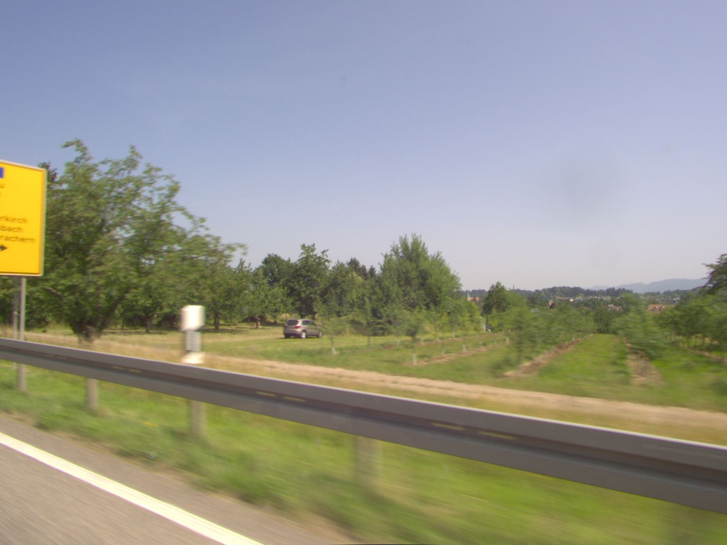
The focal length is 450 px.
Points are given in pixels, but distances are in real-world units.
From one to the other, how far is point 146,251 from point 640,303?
693 inches

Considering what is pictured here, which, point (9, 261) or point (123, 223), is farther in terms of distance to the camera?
point (123, 223)

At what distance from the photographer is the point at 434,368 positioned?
64.7ft

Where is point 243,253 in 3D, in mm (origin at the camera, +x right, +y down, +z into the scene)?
(-3777, -580, 14343)

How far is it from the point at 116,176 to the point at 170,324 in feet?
120

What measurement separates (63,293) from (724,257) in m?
53.3

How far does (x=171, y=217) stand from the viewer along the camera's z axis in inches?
586

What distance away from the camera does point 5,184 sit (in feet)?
36.5

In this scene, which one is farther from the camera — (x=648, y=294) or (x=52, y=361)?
(x=648, y=294)

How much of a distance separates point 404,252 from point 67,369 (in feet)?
175

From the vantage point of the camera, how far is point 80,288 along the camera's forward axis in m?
15.2

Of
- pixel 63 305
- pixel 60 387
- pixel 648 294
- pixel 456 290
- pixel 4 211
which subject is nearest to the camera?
pixel 60 387

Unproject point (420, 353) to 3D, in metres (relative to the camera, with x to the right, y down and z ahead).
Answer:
(3.58, 4.83, 27.32)

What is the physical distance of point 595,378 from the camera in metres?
18.3

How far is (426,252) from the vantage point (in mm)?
57086

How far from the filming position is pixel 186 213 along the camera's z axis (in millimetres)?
13978

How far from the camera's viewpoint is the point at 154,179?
47.7 feet

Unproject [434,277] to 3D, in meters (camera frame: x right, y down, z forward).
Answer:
(8.87, 0.66, 54.99)

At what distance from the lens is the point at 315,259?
55408 mm

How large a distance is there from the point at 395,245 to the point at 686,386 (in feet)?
151

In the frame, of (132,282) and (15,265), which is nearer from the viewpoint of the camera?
(15,265)

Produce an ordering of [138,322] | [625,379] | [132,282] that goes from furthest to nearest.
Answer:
[138,322]
[625,379]
[132,282]

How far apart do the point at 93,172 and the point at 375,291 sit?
31.6 metres
